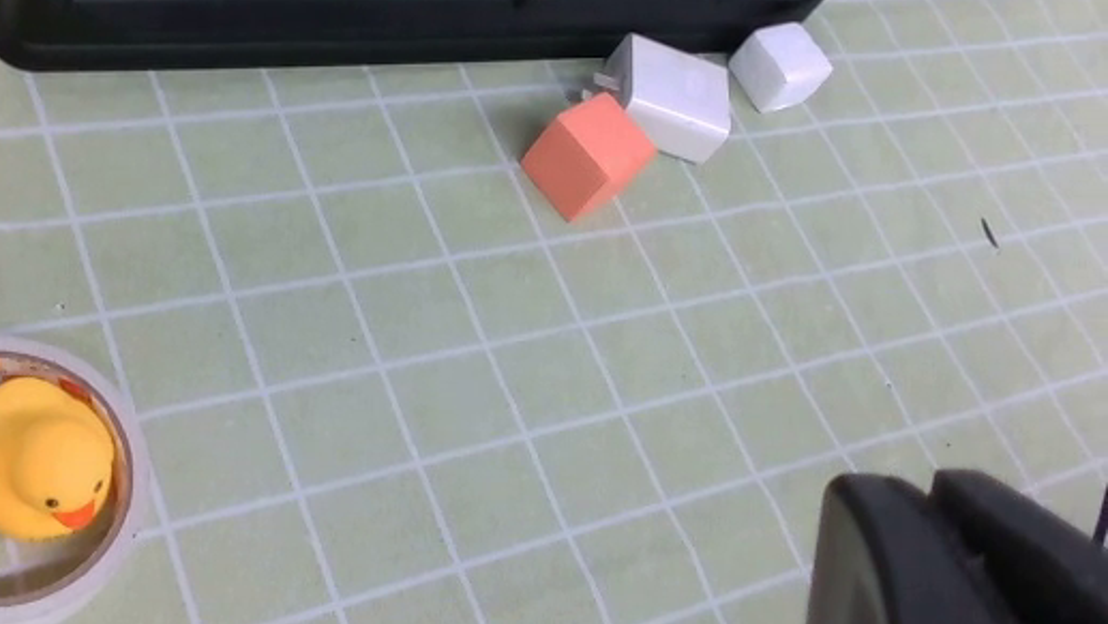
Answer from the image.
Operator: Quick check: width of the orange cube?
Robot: roughly 1.9in
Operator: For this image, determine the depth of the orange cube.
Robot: The camera is 21.6in from the orange cube.
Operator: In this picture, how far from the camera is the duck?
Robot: Maybe 15.2in.
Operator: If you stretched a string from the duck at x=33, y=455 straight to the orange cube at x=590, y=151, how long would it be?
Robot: The distance is about 10.6in.
